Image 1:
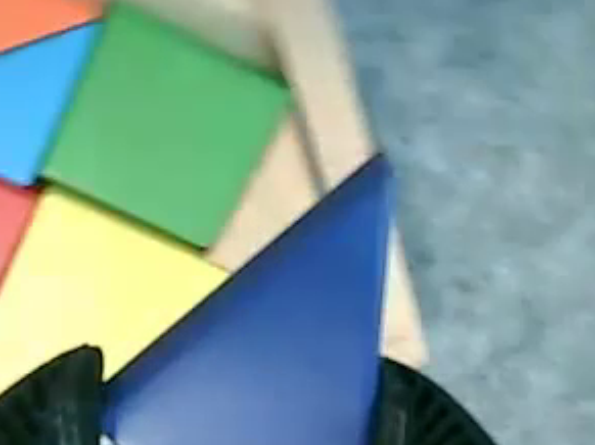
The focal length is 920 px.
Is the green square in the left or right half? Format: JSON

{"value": "left"}

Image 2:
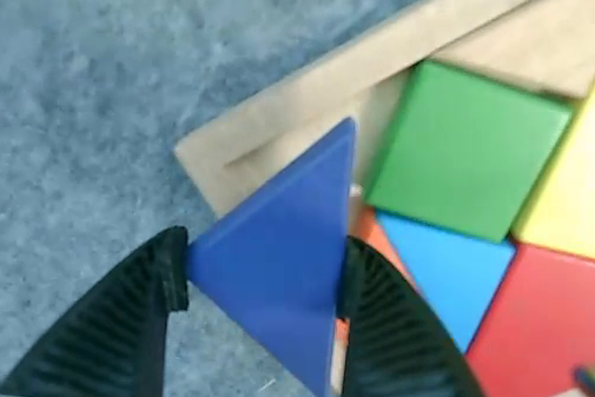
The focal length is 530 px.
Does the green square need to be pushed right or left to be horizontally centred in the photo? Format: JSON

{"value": "left"}

